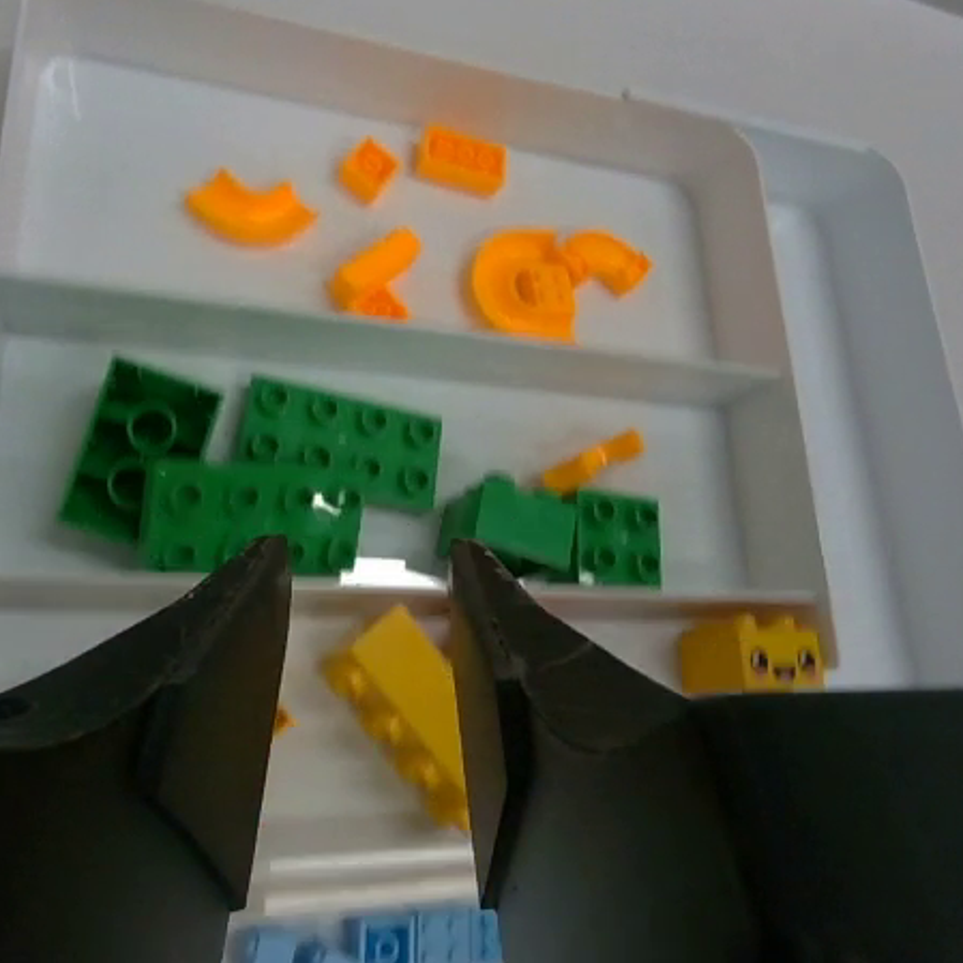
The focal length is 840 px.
Q: Tell me if the fingertips are on the left or right side of the curved orange lego at x=243, y=215 as seen in the image.
A: right
Q: Is the small blue brick at x=376, y=936 located at a straight-line distance of at most 100 mm from the gripper's fingertips? True or false?
A: false
Q: The curved orange lego at x=243, y=215 won't move. To reach it, does the small blue brick at x=376, y=936 go up or down in the image?
A: up
